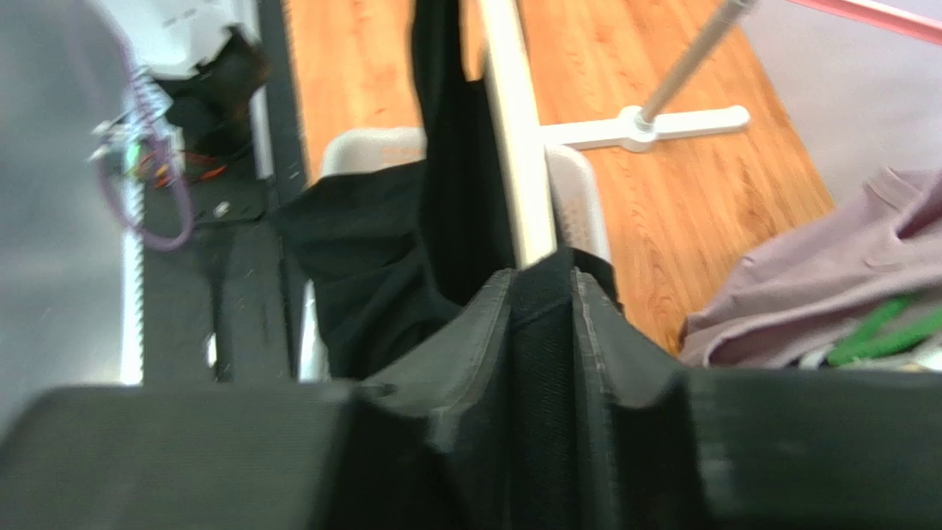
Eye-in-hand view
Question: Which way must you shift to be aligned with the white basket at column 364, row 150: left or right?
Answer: left

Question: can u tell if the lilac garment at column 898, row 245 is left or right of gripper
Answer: right

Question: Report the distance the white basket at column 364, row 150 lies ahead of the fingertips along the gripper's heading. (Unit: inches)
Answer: ~11.6 in

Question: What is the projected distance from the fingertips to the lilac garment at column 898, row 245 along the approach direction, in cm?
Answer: ~11.8 cm

